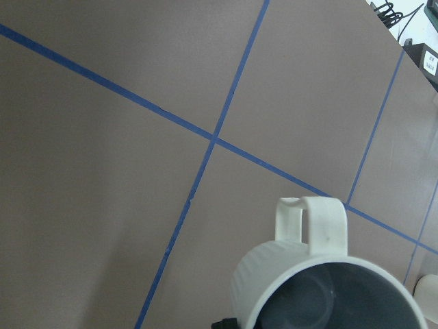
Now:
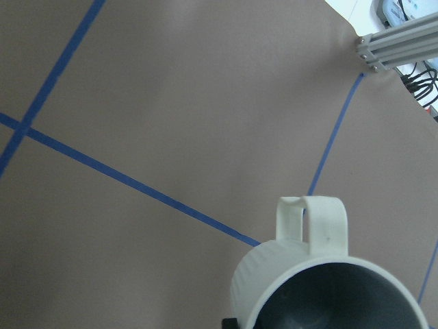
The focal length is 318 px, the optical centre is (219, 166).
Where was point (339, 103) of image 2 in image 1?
out of view
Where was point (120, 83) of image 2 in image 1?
out of view
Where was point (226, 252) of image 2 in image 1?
[149, 128]
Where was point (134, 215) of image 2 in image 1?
[33, 79]
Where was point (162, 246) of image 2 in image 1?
[73, 116]
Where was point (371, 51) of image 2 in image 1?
out of view
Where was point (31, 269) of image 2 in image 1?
out of view
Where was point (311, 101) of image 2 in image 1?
out of view
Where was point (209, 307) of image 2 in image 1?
[134, 184]
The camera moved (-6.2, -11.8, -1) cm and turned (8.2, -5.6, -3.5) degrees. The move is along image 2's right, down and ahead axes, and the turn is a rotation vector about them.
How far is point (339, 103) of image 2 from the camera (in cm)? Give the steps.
In image 1: out of view, so can't triangulate
Estimated depth ≈ 54.7 cm
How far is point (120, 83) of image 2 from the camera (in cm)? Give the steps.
In image 1: out of view, so can't triangulate
Estimated depth ≈ 38.4 cm
